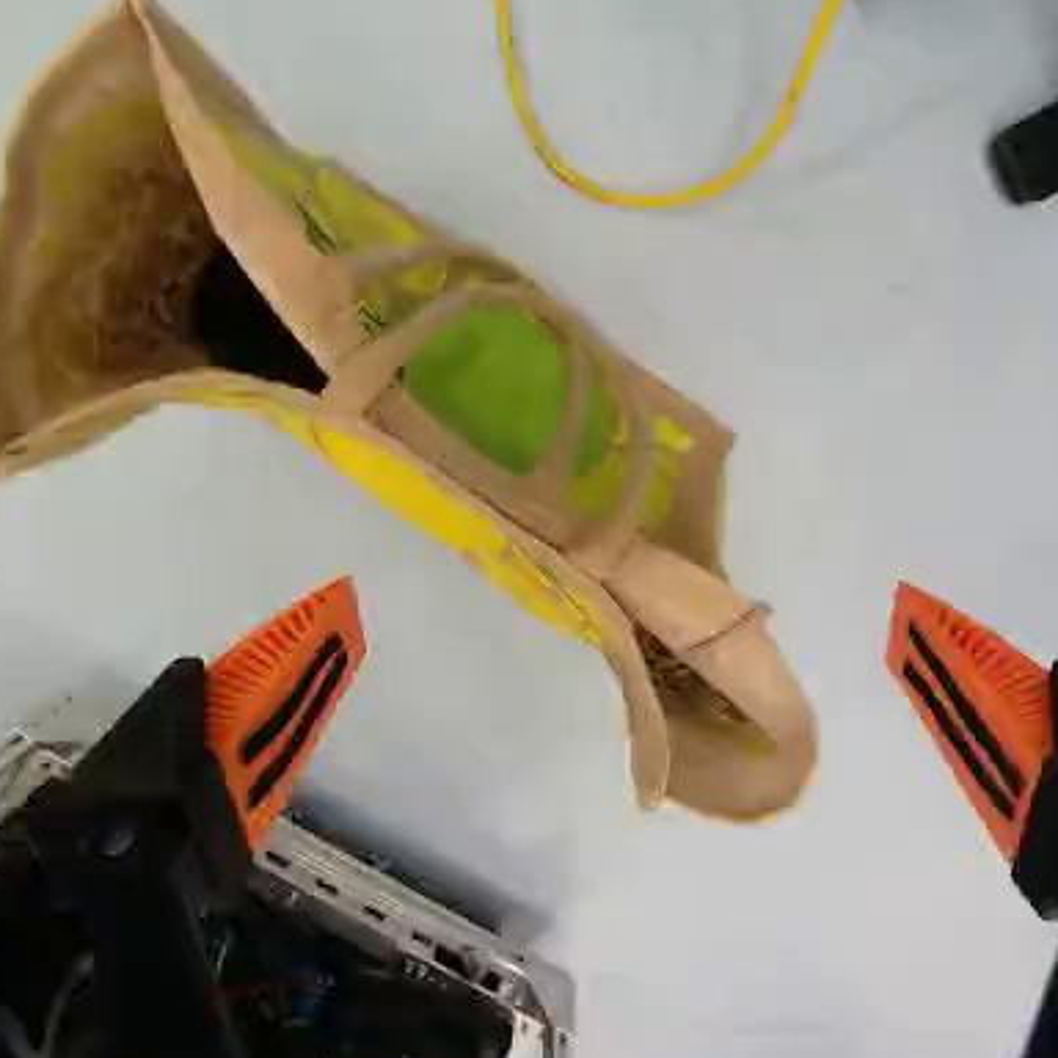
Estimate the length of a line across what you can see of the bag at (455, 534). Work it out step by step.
Actual span ≈ 45.0 cm
Edge pixels: (4, 187), (794, 795)
Span in the image = √((794 − 4)² + (795 − 187)²) = 997 px
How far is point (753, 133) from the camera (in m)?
0.561
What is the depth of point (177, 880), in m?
0.100
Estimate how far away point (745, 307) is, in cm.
59.0
